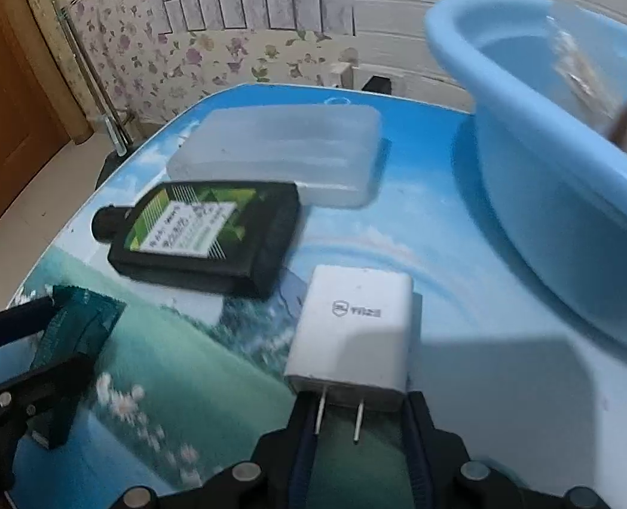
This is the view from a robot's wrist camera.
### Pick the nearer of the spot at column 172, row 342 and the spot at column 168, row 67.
The spot at column 172, row 342

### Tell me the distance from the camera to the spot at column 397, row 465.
10.8 centimeters

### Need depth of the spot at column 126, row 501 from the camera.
6.1 centimeters

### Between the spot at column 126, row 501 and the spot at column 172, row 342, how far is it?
9.7 centimeters

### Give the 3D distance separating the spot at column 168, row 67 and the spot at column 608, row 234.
124.9 centimeters

